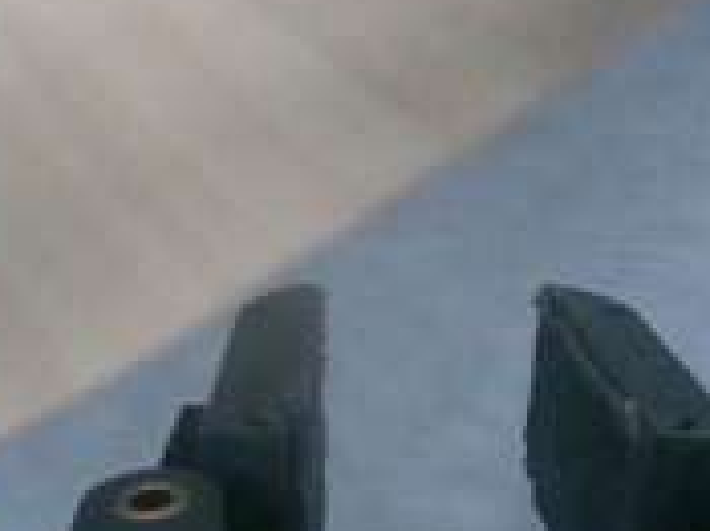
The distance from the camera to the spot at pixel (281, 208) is 8 inches.
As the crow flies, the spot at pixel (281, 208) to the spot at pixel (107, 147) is 2 inches.
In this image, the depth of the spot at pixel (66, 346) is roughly 8 inches.
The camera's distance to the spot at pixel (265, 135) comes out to 9 inches.
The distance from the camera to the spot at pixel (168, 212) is 9 inches.
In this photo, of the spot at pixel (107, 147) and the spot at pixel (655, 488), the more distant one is the spot at pixel (107, 147).
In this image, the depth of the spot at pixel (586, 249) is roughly 8 inches.
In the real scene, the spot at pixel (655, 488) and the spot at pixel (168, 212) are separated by 7 inches, point to point.
